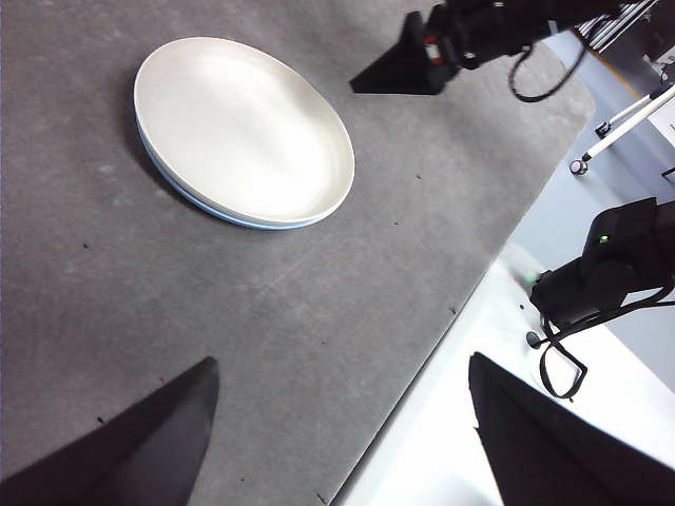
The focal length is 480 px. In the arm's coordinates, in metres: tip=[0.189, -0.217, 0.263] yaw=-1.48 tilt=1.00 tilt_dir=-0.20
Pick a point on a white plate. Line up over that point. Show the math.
White plate: pixel (243, 133)
Where the gripper would land: (195, 491)
Gap right in the picture ≈ -0.010 m, ignoring height (the point only appears right of the landing spot because of the viewpoint)
Gap up in the picture ≈ 0.302 m
Picture right, in the arm's axes = (cos(yaw), sin(yaw)) = (cos(-1.48), sin(-1.48)) = (0.091, -0.996)
Picture up, in the arm's axes = (-sin(yaw), cos(yaw)) = (0.996, 0.091)
Move = gap right * picture right + gap up * picture up = -0.010 * (0.091, -0.996) + 0.302 * (0.996, 0.091) = (0.300, 0.037) m
Goal = tip + move = (0.189, -0.217) + (0.300, 0.037) = (0.489, -0.180) m
Distance to move = sqrt(0.300^2 + 0.037^2) = 0.302 m
Lined up before the move (within 0.02 m)? 0.302 >= 0.02, so no
